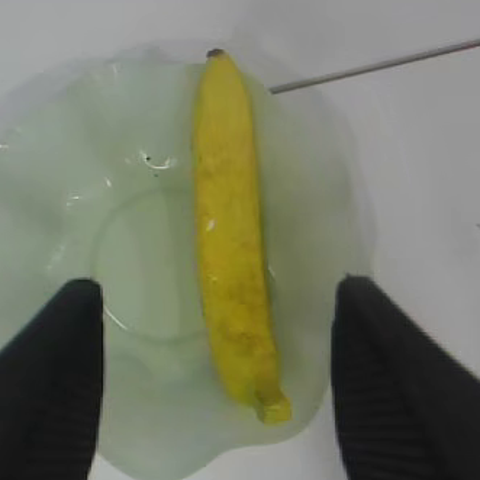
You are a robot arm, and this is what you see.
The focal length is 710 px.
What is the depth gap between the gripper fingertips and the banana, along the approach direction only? approx. 245 mm
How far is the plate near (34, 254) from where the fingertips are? approx. 302 mm
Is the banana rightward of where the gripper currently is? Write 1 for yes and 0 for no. 1
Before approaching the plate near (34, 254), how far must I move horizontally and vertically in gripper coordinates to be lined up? left by 102 mm, down by 132 mm
